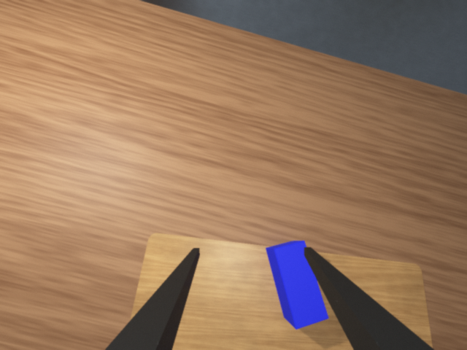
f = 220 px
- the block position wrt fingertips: 7 cm right / 11 cm down / 12 cm forward
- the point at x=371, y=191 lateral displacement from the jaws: 23 cm right
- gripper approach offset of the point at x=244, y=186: 22 cm
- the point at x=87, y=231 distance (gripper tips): 29 cm
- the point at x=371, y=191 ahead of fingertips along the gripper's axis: 25 cm
